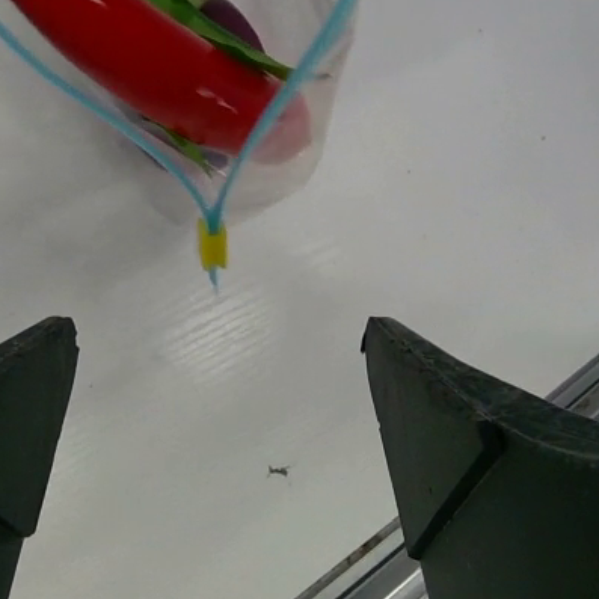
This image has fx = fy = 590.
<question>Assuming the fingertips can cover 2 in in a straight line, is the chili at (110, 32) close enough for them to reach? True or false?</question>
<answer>False.</answer>
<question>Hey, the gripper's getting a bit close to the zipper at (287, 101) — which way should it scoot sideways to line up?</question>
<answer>Right.</answer>
